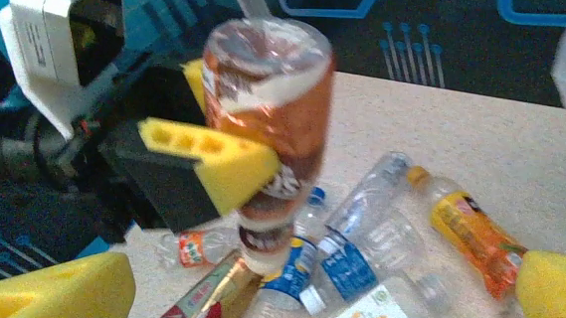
Q1. The bottle @ (491, 250), left or right of the fingertips, and how much? [centimeters] Roughly is fine. Tell me briefly.
A1. Maybe 18 centimetres to the right.

Q2. How much does the wrist need to advance for the fingertips to be even with the bottle @ (491, 250)? [centimeters] Roughly is fine. Tell me briefly.
A2. Around 24 centimetres forward.

